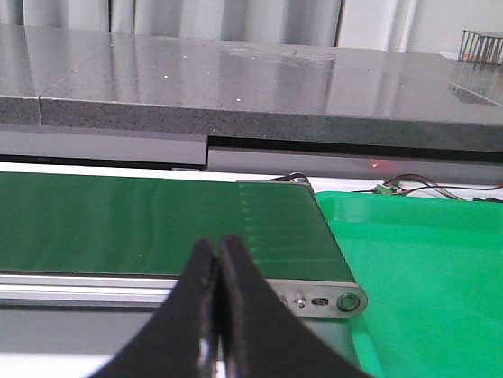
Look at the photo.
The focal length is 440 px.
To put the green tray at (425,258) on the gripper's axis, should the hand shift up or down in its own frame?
Down
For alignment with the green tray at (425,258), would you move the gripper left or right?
Right
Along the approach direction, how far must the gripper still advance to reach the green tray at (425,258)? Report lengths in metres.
0.302 m
